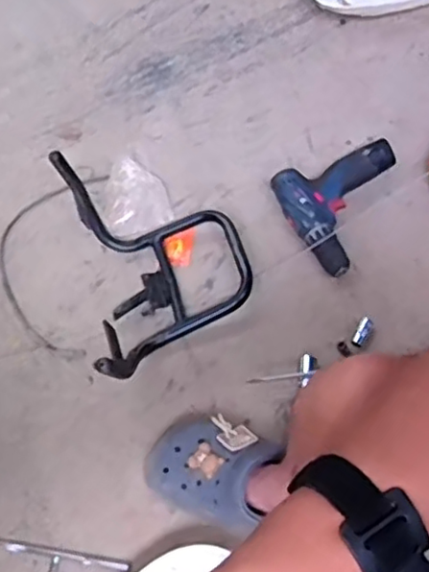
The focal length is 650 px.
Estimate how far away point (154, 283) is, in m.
0.814
